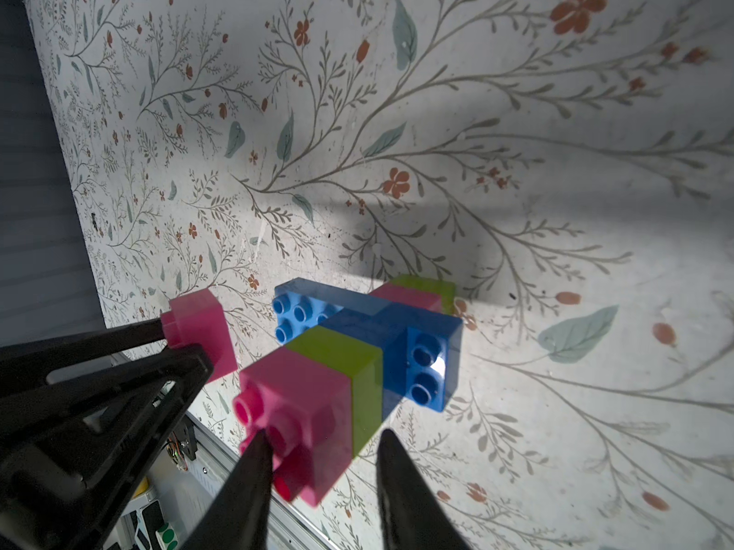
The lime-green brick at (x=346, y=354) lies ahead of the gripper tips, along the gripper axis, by 2.0 centimetres.
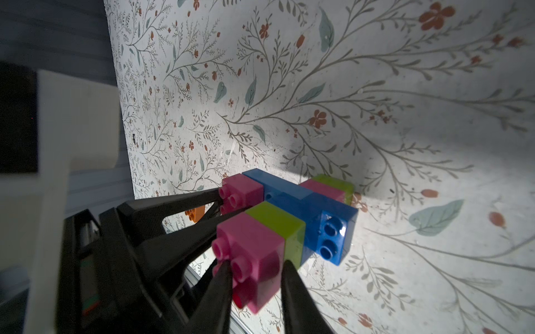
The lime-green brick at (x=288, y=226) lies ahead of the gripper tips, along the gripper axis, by 1.5 centimetres.
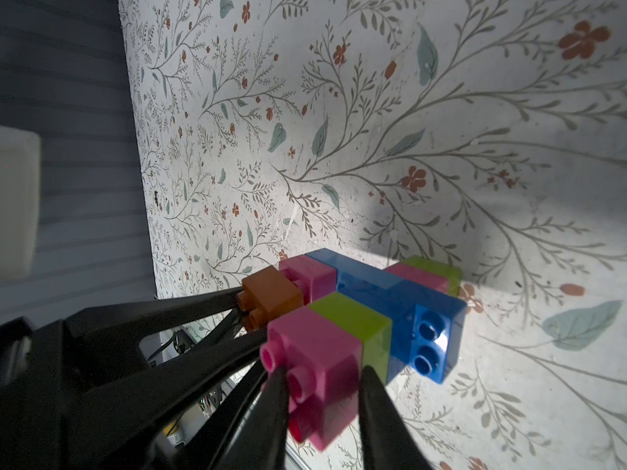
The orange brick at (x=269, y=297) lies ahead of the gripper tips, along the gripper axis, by 4.0 centimetres.
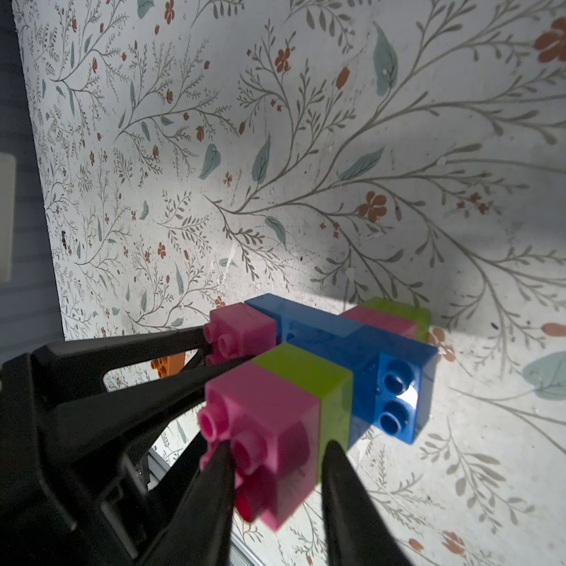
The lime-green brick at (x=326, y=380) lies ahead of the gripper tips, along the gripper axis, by 1.6 centimetres.
